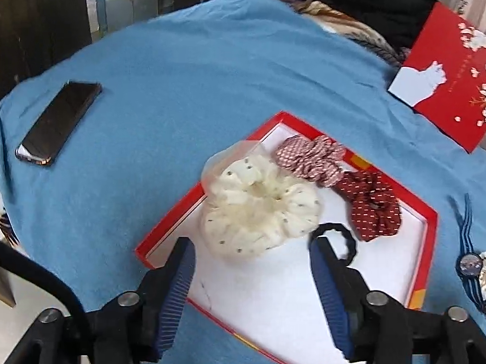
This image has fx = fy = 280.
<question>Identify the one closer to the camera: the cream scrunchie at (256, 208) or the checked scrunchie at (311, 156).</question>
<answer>The cream scrunchie.</answer>
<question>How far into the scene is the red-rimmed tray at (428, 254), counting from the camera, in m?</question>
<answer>0.28 m or so.</answer>
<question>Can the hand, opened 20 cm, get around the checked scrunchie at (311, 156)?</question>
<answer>Yes</answer>
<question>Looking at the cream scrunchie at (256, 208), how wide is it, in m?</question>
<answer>I'd estimate 0.11 m.</answer>
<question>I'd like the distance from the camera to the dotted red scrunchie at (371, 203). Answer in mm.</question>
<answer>Estimated at 302 mm.</answer>
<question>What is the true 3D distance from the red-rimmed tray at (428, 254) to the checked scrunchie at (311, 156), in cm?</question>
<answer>Approximately 19 cm.</answer>
